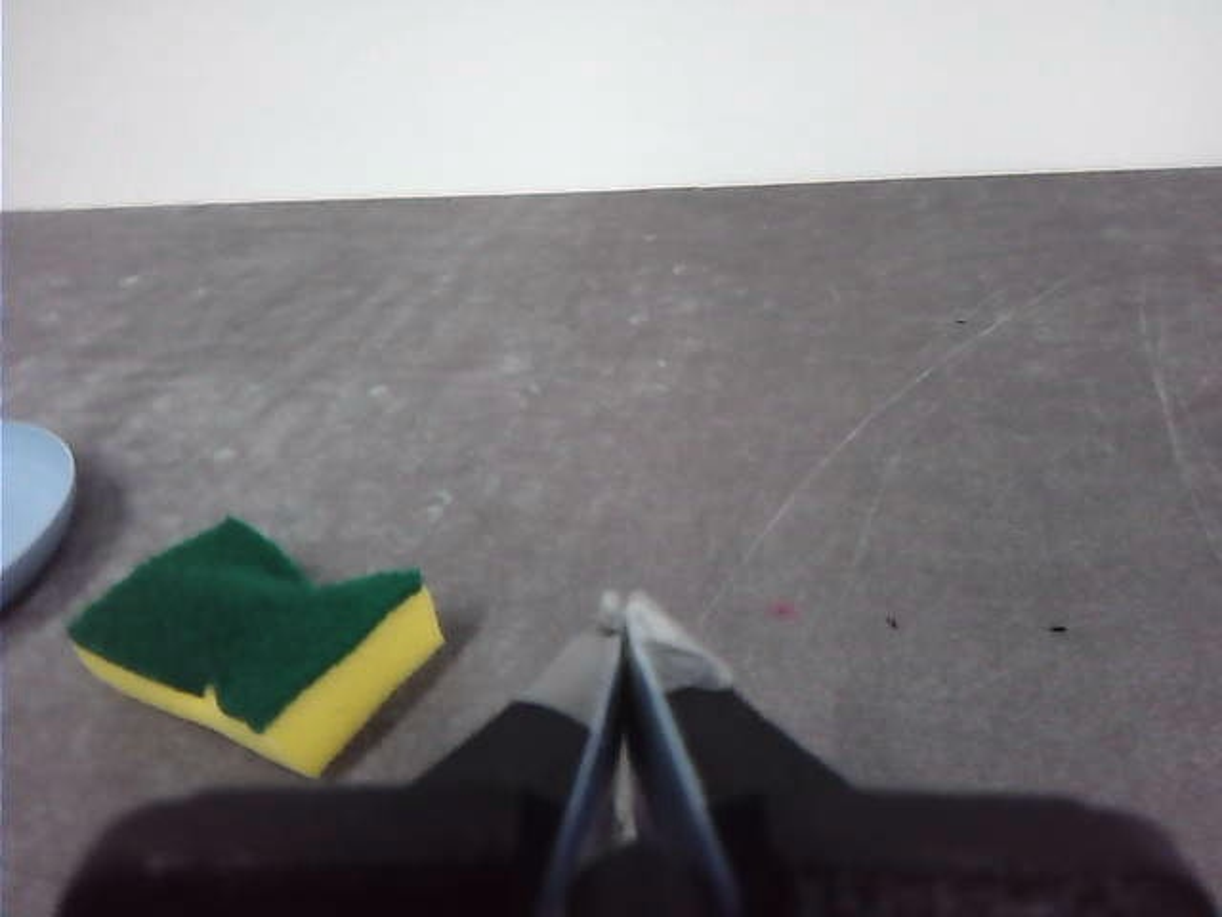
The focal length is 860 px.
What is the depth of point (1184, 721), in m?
0.258
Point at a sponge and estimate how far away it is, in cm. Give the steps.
Position in the image: (218, 635)
Edges: (136, 571), (394, 688)
Apparent span = √((394 − 136)² + (688 − 571)²) = 283 px
Physical span ≈ 9.9 cm
Distance = focal length × physical span ÷ apparent span = 860 × 9.9 ÷ 283 = 30.1 cm
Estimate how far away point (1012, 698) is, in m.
0.270
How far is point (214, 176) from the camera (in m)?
0.831
